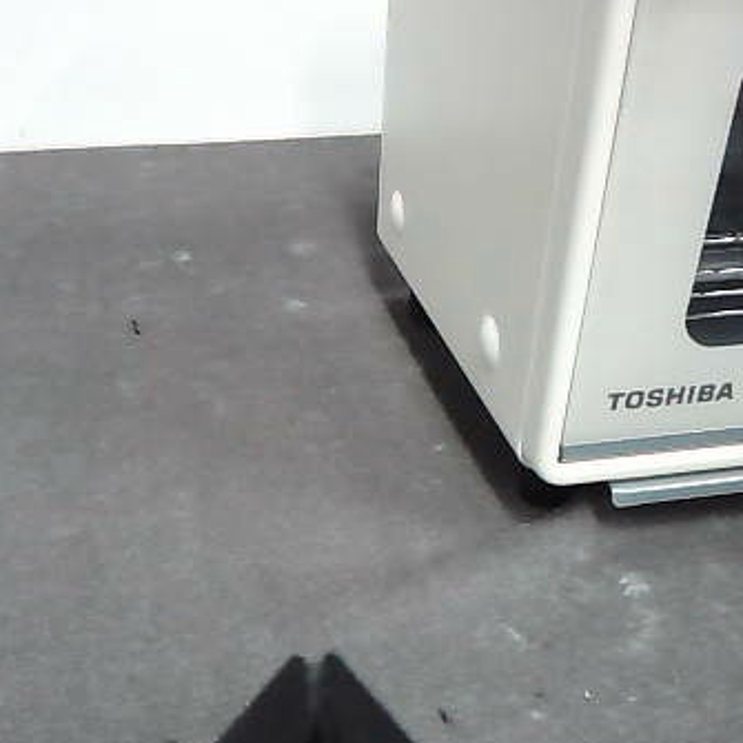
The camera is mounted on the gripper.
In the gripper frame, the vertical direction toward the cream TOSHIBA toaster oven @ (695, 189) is up.
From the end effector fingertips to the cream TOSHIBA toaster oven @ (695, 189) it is 7.9 in.
